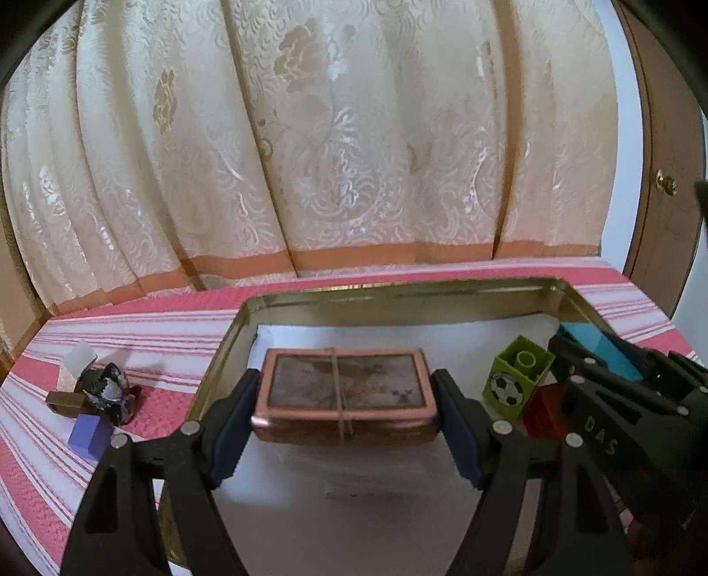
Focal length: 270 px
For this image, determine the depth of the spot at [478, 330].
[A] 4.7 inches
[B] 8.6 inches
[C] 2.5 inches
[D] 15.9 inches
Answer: B
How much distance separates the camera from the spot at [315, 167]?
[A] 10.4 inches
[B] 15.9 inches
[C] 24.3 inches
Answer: A
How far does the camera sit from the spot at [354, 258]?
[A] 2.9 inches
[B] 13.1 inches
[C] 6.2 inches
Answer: B
